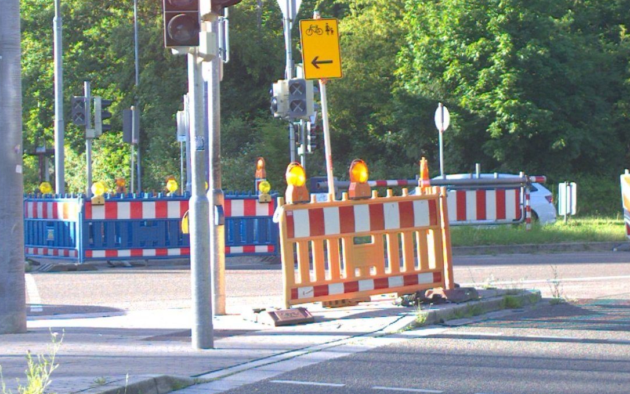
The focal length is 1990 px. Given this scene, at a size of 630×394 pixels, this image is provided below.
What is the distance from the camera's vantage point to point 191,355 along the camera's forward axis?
50.2 feet

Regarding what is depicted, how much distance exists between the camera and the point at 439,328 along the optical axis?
692 inches

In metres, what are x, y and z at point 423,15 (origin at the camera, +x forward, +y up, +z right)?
(68.53, 6.20, 3.71)

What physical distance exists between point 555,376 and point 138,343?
391 centimetres

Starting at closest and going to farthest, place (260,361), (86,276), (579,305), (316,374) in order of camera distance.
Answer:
(316,374)
(260,361)
(579,305)
(86,276)

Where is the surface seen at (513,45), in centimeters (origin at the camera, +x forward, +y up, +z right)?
(6202, 468, 615)

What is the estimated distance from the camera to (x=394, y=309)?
18990 millimetres

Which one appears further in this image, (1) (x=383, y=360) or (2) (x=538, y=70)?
(2) (x=538, y=70)

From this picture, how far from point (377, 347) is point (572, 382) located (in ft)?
7.87

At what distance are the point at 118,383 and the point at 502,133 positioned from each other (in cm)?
5084

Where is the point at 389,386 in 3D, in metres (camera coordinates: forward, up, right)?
(13.28, -1.26, 0.50)

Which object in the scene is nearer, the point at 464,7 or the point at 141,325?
the point at 141,325

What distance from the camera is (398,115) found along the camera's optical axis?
66.4m

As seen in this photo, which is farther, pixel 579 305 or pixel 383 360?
pixel 579 305

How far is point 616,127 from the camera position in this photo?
64.7m

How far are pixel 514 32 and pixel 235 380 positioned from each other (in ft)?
162

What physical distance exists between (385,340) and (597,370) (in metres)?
2.39

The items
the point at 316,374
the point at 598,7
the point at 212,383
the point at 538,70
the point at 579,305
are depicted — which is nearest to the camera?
the point at 212,383

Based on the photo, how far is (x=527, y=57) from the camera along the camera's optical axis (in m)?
61.5

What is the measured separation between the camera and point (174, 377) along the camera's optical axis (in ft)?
45.0

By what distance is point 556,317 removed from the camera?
18998 mm

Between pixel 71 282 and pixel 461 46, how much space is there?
131 ft

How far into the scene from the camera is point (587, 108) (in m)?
64.2
